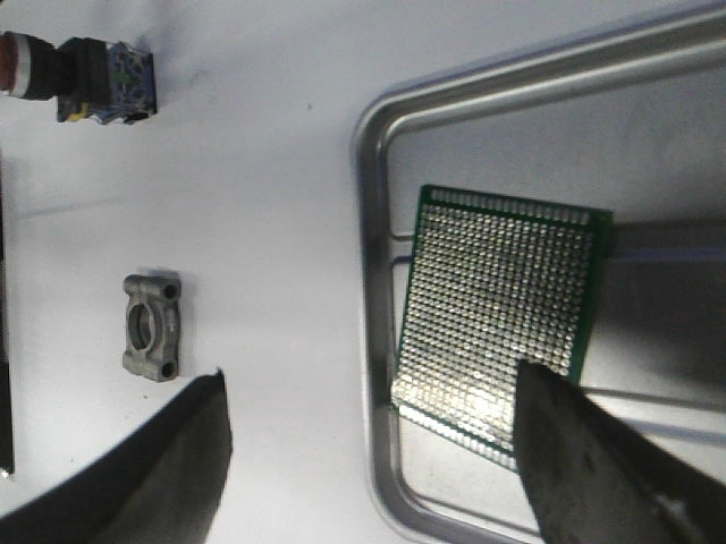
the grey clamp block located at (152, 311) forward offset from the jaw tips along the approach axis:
16 centimeters
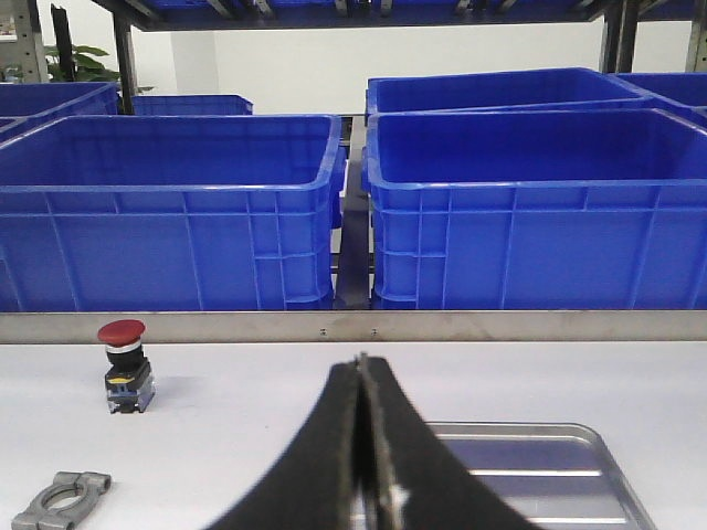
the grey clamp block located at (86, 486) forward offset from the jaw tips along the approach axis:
20 centimeters
